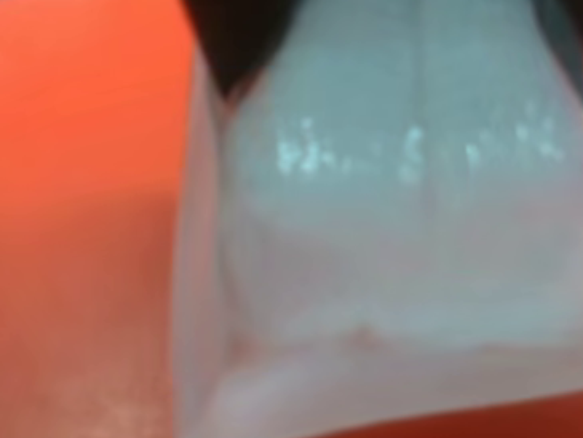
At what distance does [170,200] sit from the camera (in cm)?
18.2

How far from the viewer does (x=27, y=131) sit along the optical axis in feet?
0.63

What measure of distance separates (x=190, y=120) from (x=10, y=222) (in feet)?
0.12

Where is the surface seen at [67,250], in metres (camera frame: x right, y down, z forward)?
(-0.040, 0.006, 0.180)

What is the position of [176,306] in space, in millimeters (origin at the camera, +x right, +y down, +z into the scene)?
(-19, 15, 168)

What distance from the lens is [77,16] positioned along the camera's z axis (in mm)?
205

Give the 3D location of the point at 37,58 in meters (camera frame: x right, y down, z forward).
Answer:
(-0.050, -0.032, 0.201)

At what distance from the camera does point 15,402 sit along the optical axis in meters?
0.17

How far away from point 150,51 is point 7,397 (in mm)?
72

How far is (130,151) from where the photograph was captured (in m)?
0.19

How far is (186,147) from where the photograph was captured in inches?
7.03

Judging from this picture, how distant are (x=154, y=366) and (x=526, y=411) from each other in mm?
63

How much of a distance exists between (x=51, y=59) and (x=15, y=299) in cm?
5.1

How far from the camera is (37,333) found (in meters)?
0.17

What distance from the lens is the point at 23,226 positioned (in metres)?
0.18

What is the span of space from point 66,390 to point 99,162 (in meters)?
0.04

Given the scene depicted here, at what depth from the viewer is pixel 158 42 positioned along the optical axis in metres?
0.20
